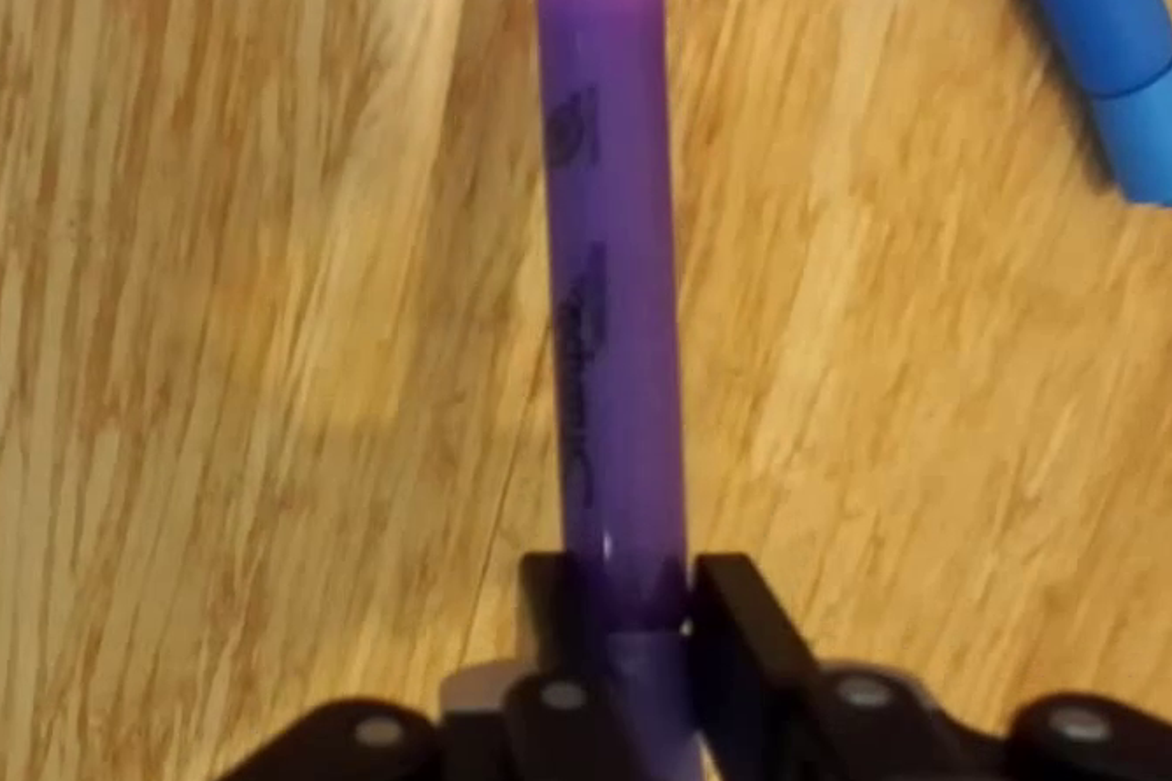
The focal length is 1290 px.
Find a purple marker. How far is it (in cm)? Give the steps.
Location: (614, 286)
Endpoints: (557, 384), (678, 378)
Apparent size = sqrt((678 - 557)**2 + (384 - 378)**2) = 121 px
Physical size ~ 1.6 cm
Distance from the camera = focal length * physical size / apparent size = 1290 * 1.6 / 121 = 17.1 cm
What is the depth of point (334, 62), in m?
0.21
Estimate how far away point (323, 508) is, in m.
0.24
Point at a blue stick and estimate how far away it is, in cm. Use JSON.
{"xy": [1100, 18], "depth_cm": 22.4}
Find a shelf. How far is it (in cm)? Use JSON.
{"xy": [65, 478], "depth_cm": 22.4}
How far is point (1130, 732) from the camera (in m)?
0.12
